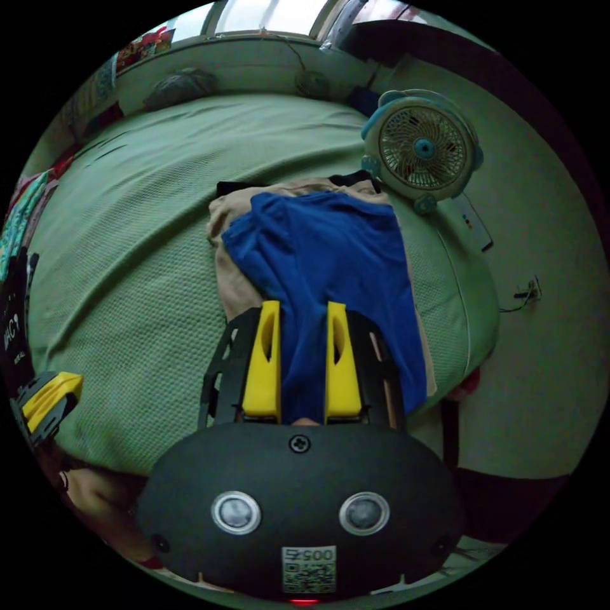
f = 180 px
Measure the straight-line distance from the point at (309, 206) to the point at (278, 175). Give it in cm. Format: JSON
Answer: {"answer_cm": 15.1}
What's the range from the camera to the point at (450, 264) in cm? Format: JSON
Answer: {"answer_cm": 39.6}
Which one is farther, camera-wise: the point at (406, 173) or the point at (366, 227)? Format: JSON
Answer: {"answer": "point at (406, 173)"}
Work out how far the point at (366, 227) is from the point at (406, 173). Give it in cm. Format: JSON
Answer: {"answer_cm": 32.6}
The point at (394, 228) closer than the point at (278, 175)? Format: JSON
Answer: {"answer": true}
